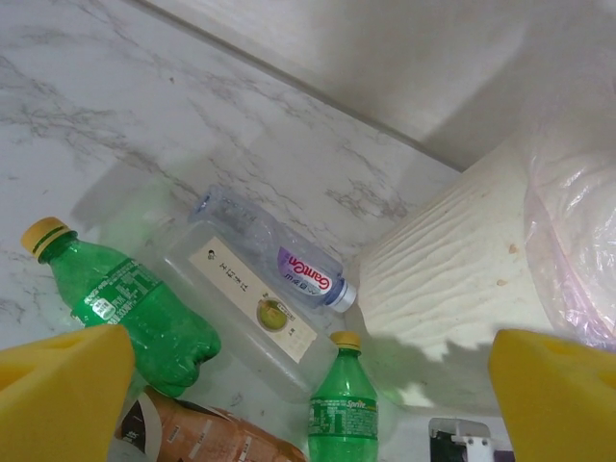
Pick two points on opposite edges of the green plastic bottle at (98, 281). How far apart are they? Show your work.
Real span ≈ 15.9 cm
Endpoints: (34, 225), (199, 370)
Span in pixels = √((199 - 34)² + (370 - 225)²) = 220 px
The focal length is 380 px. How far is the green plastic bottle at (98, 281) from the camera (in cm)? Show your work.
Distance = focal length · real span / span in pixels = 380 · 15.9 / 220 = 27.5 cm
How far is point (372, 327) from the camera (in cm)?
37.8
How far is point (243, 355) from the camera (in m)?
0.33
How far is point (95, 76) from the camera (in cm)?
39.3
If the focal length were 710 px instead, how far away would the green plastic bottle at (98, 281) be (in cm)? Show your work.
Distance = focal length · real span / span in pixels = 710 · 15.9 / 220 = 51.3 cm
